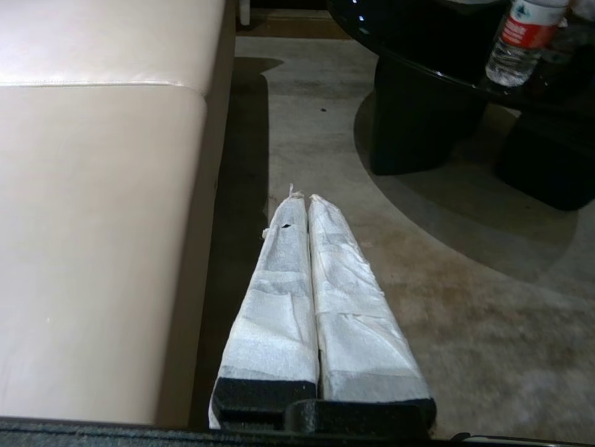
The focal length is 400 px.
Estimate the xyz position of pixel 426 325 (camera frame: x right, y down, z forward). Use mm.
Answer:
(261, 207, 833)

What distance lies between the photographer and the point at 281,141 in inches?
48.24

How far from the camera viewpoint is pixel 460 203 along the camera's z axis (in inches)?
42.87

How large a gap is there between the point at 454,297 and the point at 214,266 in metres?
0.53

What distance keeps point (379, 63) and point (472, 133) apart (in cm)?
53.8

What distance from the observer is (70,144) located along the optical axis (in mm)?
469

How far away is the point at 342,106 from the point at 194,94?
34.00 inches

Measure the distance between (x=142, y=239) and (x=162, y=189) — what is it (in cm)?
7.7

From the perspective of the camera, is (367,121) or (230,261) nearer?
(230,261)

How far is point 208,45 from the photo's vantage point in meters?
0.72

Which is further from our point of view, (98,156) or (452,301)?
(452,301)

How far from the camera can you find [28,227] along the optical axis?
0.37m

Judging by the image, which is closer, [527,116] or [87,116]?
[87,116]

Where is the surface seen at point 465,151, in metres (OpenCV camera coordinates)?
(0.504, -0.216, 1.249)

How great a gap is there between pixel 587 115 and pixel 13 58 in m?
0.89

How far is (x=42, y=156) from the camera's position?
1.470ft

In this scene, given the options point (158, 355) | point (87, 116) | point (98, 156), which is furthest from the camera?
point (87, 116)

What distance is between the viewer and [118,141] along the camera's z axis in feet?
1.59

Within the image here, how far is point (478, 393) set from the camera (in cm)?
74.5

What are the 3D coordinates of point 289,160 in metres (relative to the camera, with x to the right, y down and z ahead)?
(-0.027, -0.182, 1.161)

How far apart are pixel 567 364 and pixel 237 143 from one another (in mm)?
955

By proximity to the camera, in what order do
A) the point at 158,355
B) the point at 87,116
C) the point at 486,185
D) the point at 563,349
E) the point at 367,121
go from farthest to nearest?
the point at 367,121 → the point at 486,185 → the point at 563,349 → the point at 87,116 → the point at 158,355

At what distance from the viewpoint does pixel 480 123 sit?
1.36 metres
